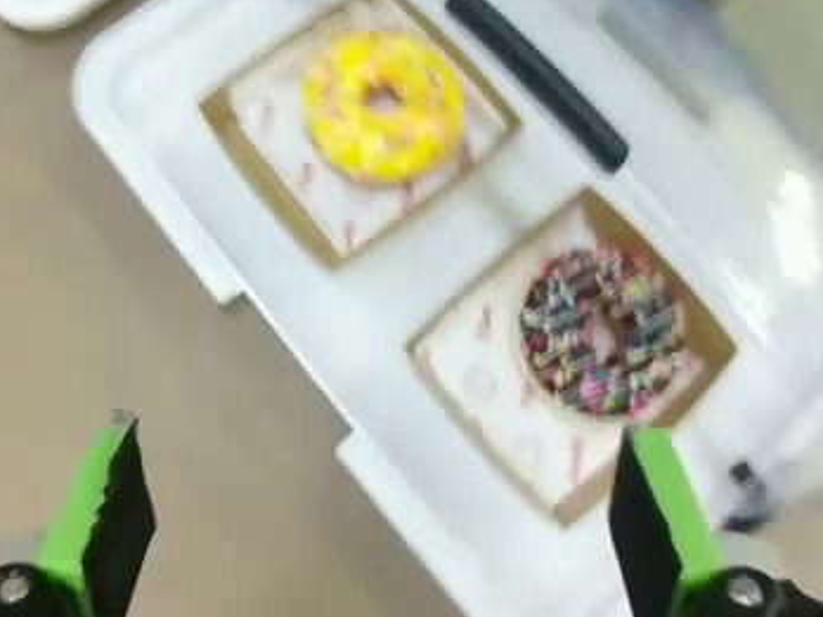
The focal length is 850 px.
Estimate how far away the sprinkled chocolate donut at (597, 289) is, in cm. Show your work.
True span: about 8.9 cm
Edge pixels: (589, 250), (617, 415)
Span in pixels = sqrt((617 - 589)^2 + (415 - 250)^2) = 167 px
Distance = focal length * true span / span in pixels = 850 * 8.9 / 167 = 45.3 cm
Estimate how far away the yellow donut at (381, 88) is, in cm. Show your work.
True span: about 8.8 cm
Edge pixels: (306, 107), (462, 107)
Span in pixels = 462 - 306 = 156 px
Distance = focal length * true span / span in pixels = 850 * 8.8 / 156 = 47.9 cm
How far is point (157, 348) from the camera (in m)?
0.471
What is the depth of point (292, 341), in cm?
45.2
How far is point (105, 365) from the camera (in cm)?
46.8
